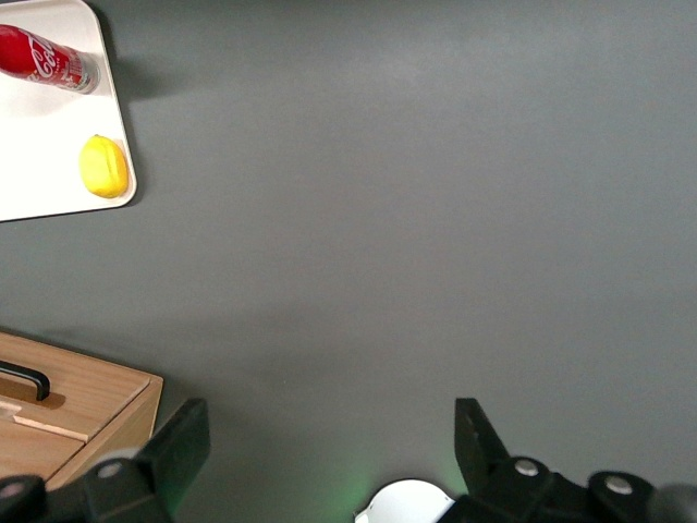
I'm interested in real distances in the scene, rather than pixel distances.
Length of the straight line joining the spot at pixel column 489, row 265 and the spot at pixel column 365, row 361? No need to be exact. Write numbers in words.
twenty-four centimetres
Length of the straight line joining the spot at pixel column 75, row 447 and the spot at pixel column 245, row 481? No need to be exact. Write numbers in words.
thirty-two centimetres
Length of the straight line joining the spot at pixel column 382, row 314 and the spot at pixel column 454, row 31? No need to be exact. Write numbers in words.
forty centimetres
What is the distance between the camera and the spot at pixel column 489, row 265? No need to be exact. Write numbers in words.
sixty-two centimetres
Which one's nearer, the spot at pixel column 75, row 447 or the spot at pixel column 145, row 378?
the spot at pixel column 75, row 447
